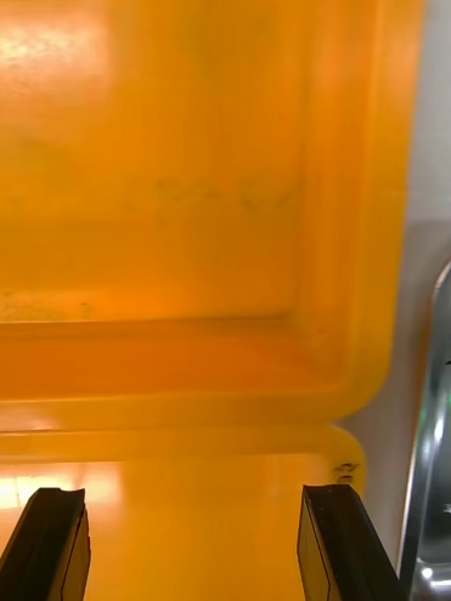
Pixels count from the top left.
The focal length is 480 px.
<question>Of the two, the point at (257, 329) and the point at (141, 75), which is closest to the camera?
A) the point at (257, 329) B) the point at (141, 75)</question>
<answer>B</answer>
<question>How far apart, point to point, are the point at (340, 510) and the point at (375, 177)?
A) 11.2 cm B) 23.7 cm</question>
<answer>A</answer>
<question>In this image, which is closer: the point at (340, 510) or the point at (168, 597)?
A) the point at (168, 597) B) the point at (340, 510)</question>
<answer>B</answer>
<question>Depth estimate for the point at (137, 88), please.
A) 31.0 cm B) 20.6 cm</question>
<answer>B</answer>
